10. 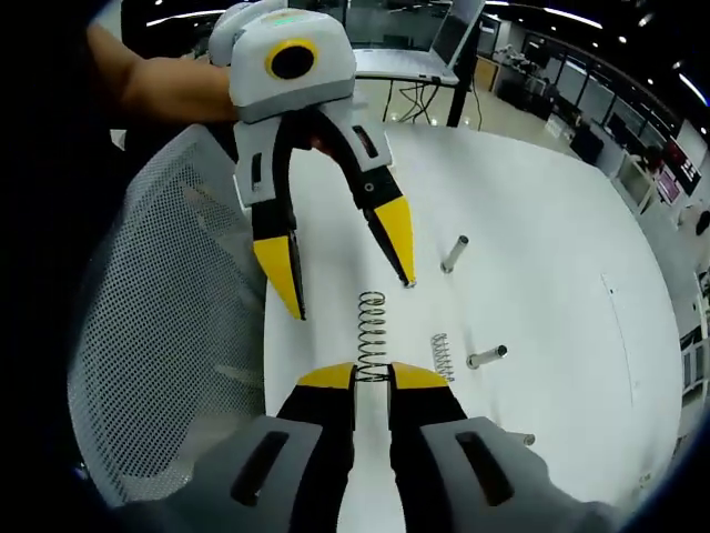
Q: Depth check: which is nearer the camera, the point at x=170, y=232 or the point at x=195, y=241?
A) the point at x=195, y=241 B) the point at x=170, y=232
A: B)
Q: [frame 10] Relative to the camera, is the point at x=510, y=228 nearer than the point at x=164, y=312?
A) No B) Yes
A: A)
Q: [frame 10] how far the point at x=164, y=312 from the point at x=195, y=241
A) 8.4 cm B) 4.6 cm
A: A)
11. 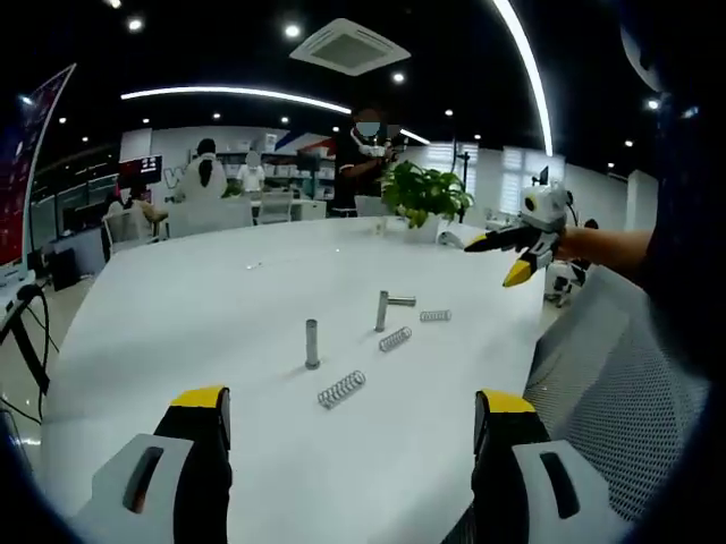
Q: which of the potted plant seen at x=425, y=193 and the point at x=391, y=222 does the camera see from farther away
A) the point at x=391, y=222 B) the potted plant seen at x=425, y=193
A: A)
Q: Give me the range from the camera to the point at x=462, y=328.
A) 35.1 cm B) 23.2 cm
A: A)
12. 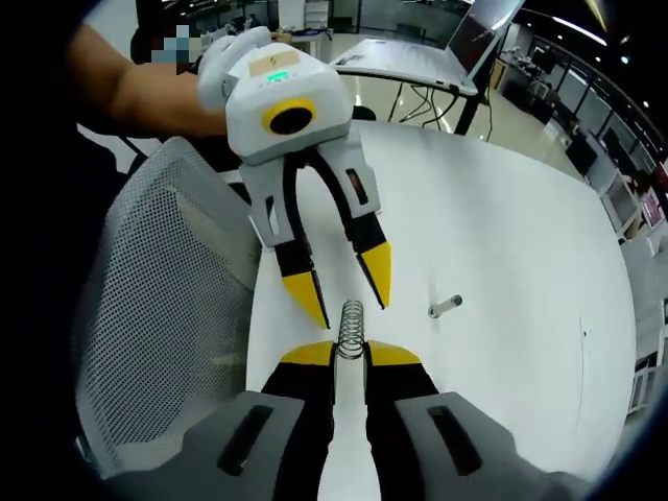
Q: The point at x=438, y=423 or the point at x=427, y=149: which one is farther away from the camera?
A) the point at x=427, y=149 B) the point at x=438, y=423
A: A)
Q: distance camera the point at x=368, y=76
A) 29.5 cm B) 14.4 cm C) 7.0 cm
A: A)
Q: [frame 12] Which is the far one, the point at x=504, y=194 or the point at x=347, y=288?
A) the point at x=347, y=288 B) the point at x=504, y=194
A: B)
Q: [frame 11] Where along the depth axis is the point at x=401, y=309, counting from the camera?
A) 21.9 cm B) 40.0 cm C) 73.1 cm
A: B)
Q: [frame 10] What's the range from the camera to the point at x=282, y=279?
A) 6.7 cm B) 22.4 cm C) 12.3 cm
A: C)
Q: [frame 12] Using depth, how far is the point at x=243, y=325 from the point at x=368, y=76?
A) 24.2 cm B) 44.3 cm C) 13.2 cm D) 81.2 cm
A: B)
